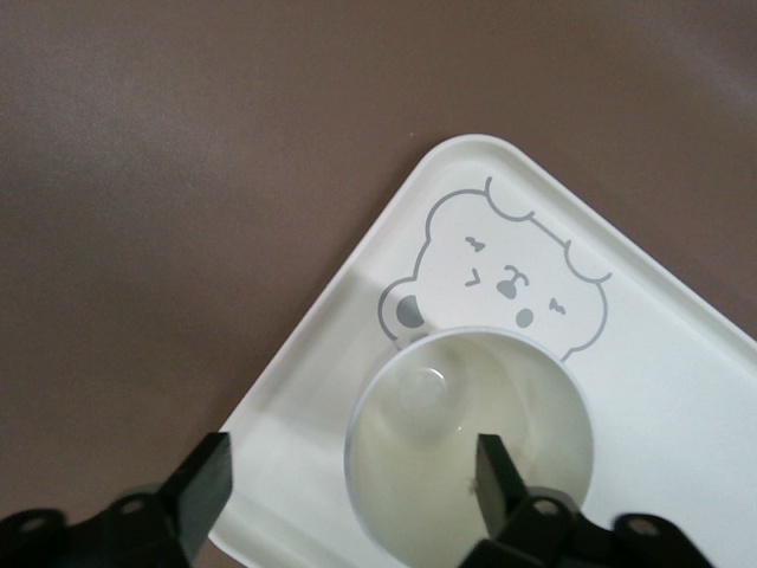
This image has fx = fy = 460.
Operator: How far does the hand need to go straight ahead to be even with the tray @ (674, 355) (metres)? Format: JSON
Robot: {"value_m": 0.068}
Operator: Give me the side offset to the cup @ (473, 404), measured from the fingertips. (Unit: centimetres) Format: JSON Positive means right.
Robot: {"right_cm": 5.0}
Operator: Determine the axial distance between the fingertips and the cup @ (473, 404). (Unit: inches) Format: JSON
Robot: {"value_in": 1.4}
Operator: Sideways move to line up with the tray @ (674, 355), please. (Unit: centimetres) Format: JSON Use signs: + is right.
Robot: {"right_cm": 15.8}
